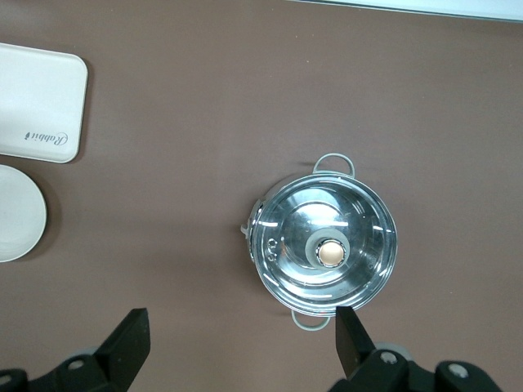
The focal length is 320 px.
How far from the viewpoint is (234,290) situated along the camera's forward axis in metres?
0.67

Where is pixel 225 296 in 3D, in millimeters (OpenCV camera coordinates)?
(-79, 208, 666)

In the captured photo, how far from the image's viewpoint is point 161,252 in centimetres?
66.1

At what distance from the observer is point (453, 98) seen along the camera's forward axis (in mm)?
647

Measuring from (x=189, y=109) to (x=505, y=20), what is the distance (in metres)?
0.67

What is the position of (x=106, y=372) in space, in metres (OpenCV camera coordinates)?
(-0.056, 0.062, 0.111)

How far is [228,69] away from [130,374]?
614 mm

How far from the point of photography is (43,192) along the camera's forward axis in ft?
2.15

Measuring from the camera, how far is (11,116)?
0.64 m

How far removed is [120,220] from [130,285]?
140mm

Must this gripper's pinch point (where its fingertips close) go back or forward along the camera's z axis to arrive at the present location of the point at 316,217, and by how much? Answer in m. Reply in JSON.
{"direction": "forward", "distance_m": 0.475}

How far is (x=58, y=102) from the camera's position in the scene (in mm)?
641

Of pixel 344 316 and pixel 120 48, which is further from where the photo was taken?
pixel 120 48

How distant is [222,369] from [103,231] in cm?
38.7

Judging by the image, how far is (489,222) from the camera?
66.1 centimetres

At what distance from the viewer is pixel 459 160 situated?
0.65 metres

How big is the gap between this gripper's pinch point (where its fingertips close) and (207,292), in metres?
0.53

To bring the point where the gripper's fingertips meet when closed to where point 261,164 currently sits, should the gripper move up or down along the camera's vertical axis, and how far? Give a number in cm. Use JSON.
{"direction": "up", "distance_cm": 12.7}

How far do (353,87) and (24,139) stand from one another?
26.93 inches

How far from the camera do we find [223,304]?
667mm

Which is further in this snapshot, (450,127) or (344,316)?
(450,127)

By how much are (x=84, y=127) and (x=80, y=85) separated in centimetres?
8.4

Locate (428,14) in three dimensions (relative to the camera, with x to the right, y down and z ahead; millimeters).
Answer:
(337, -374, 639)

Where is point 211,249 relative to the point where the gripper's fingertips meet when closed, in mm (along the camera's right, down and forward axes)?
(-97, 49, 497)

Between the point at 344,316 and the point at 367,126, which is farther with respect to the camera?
the point at 367,126
